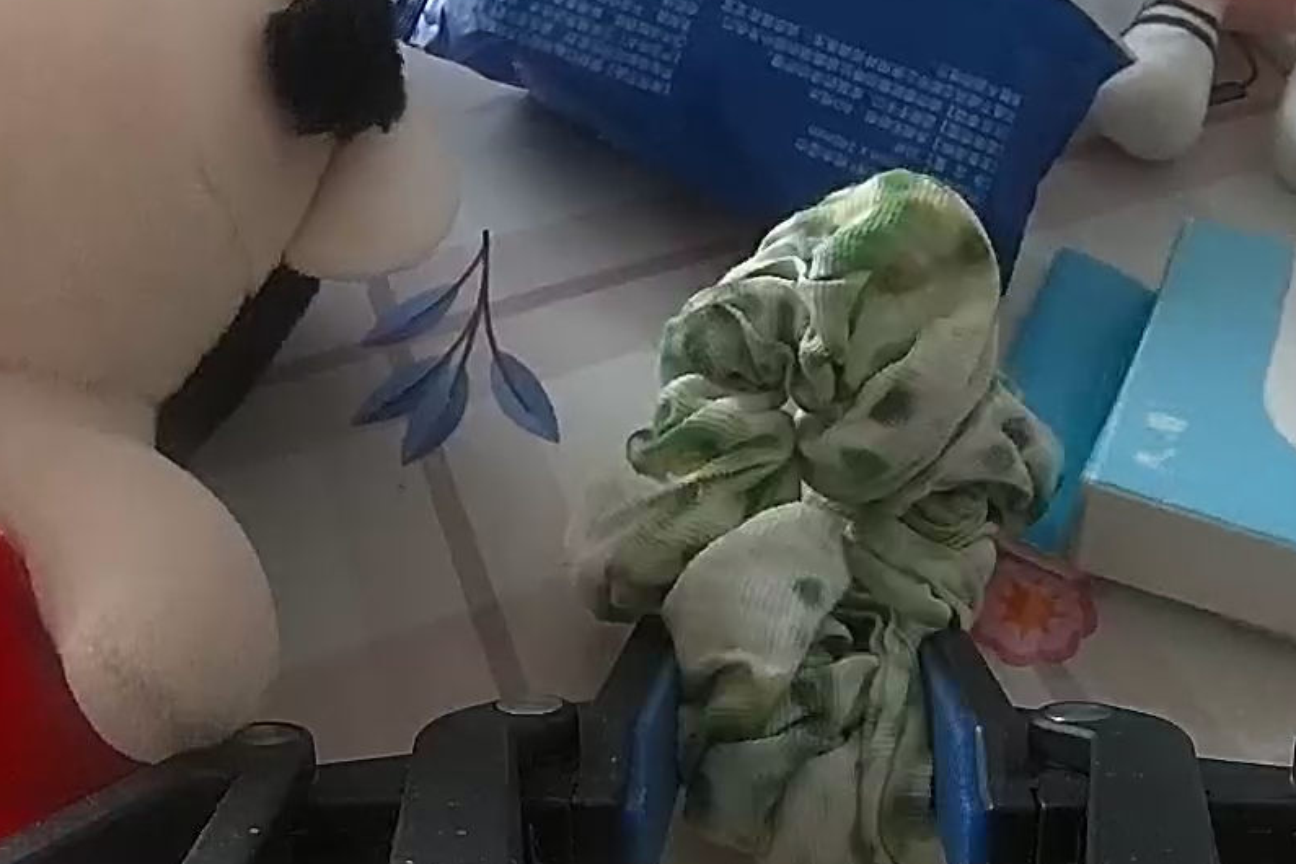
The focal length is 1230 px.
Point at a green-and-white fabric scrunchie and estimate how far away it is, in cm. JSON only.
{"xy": [835, 455], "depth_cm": 14.0}
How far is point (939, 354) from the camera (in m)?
0.142
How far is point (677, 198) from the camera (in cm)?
23.0
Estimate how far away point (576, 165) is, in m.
0.234
